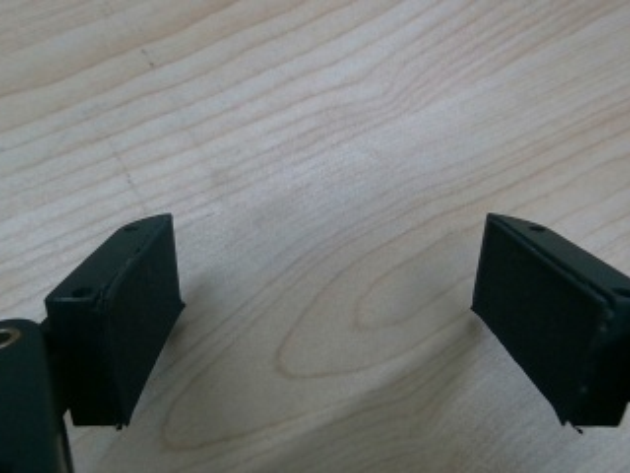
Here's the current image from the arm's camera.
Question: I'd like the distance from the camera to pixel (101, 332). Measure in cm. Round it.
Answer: Somewhere near 6 cm.

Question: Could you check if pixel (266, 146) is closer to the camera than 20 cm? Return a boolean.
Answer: True

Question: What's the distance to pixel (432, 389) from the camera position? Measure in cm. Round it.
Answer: Roughly 10 cm.

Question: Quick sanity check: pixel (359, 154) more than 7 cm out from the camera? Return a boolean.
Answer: True

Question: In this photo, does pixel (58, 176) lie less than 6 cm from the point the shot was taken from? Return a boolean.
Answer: False

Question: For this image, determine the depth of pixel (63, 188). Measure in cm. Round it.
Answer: Close to 11 cm.

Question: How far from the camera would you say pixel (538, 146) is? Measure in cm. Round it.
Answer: 13 cm from the camera.

